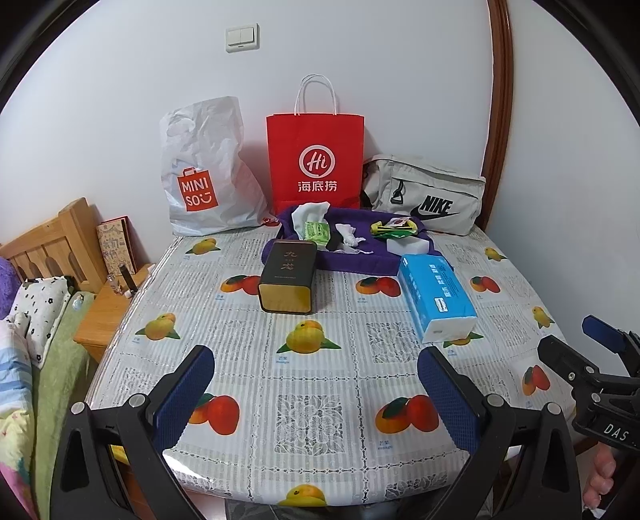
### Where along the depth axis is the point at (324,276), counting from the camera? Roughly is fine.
0.45 m

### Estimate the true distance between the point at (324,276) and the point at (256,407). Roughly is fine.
0.26 m

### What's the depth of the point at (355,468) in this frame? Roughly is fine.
0.20 m

